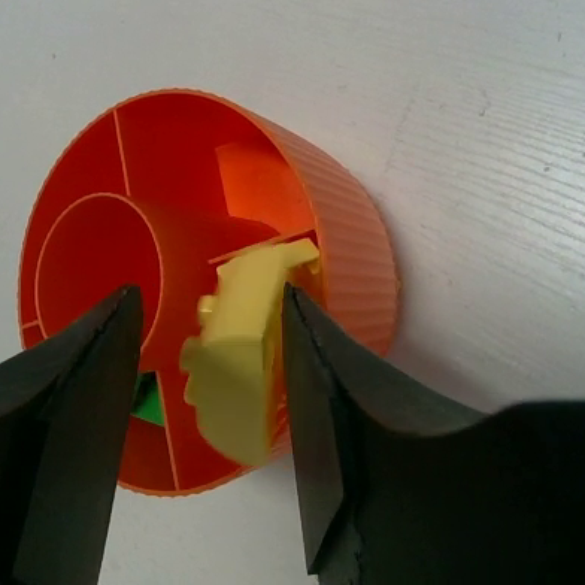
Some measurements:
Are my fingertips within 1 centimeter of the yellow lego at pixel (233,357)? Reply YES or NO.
NO
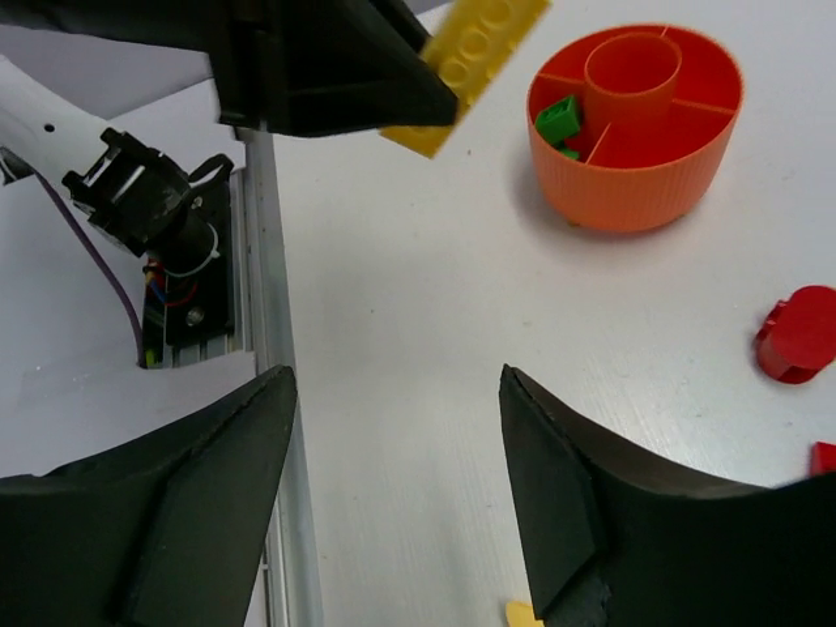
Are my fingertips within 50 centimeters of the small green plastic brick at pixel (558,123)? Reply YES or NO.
YES
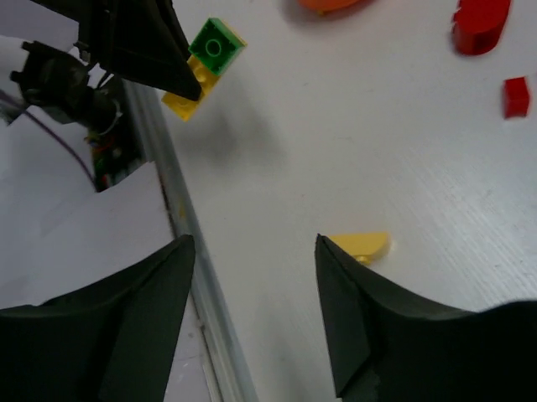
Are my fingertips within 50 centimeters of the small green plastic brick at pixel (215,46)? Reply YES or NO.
YES
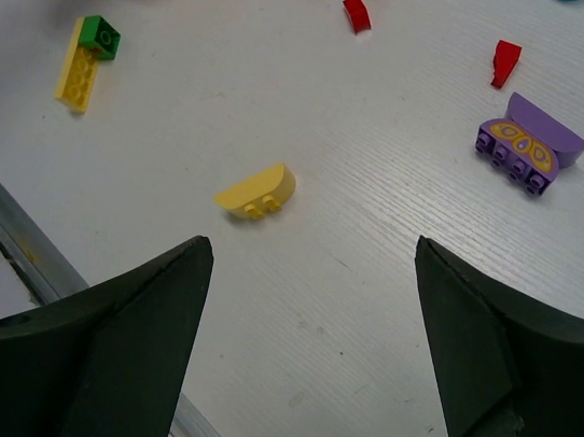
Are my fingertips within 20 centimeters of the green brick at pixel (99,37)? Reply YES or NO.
NO
